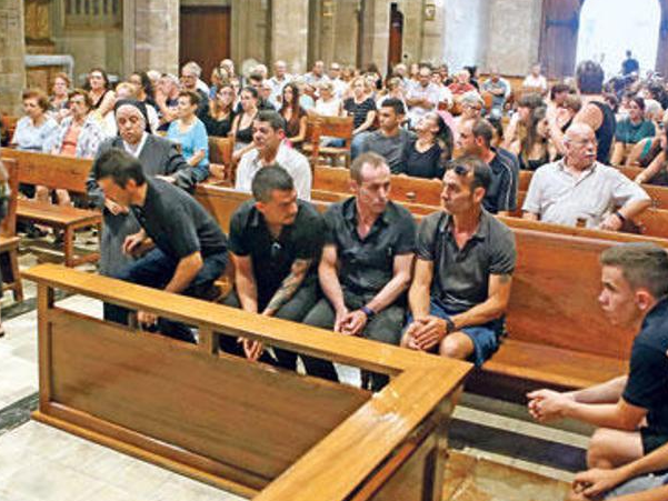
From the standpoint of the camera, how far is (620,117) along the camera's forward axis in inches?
409

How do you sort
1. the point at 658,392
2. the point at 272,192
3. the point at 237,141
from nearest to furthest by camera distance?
the point at 658,392
the point at 272,192
the point at 237,141

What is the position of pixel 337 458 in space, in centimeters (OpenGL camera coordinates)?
(1, -58, -241)

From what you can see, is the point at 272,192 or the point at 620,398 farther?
the point at 272,192

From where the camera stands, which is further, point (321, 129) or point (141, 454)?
point (321, 129)

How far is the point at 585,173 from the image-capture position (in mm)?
5442

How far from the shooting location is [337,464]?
238cm

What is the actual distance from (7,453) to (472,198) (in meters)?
2.58

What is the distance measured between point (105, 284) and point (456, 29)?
915 inches

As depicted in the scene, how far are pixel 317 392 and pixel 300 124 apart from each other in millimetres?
7457

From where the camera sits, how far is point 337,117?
12.3 m

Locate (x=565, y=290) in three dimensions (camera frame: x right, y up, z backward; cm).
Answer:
(119, -21, -450)

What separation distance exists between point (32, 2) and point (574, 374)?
12.2 m

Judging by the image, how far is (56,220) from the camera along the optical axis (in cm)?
689

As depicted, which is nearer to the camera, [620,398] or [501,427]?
[620,398]

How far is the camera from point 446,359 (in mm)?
3250

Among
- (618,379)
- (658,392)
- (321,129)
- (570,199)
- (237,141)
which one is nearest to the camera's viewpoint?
(658,392)

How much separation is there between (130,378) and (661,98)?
1314 centimetres

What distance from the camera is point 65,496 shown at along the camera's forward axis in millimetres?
3776

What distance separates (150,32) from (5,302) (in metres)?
7.14

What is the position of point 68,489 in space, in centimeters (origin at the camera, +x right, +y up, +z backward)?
(-119, -107, -383)

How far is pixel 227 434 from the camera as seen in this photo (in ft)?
12.5

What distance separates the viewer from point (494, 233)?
4283 mm
